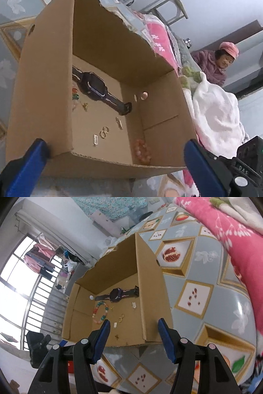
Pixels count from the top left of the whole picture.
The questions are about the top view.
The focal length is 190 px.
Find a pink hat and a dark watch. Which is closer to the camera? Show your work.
Pink hat: at (230, 49), depth ~ 150.2 cm
Dark watch: at (97, 91), depth ~ 31.5 cm
Comparison: 31.5 < 150.2
Closer: dark watch
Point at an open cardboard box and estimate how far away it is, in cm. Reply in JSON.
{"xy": [40, 101], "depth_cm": 14.5}
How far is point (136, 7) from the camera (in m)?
2.13
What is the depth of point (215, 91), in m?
0.72
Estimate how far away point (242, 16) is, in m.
2.13
